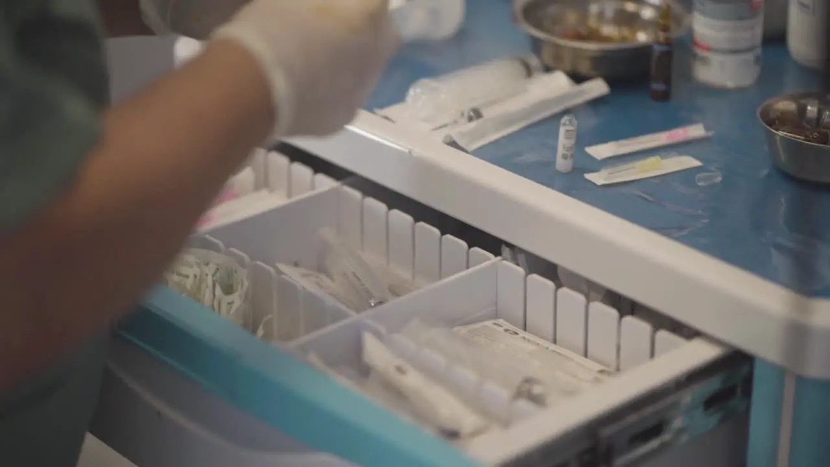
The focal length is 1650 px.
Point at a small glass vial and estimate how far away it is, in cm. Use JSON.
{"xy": [566, 144], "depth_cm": 143.2}
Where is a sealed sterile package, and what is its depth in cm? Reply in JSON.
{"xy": [512, 359], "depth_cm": 134.7}
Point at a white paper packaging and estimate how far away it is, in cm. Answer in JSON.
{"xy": [525, 113], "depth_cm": 154.4}
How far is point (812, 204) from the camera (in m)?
1.38
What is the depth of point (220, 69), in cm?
104.5
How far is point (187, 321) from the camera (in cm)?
127.6
